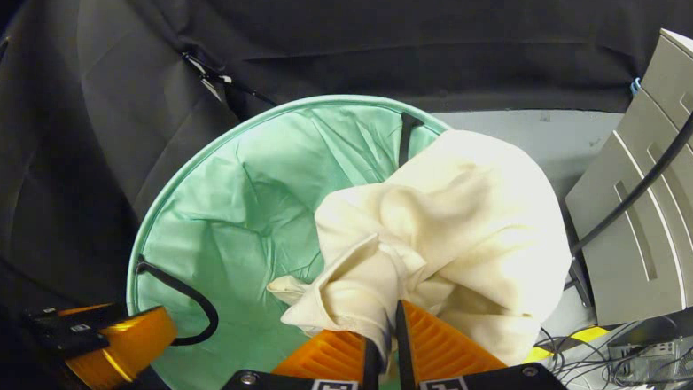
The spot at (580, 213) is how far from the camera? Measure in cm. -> 51.2 cm.
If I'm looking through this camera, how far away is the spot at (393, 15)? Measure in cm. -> 61.4 cm.
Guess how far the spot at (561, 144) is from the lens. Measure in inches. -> 26.6 in.
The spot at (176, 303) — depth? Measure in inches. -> 10.2 in.
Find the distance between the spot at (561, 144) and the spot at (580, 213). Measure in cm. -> 29.7 cm.
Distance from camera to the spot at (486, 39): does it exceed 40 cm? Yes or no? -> Yes.
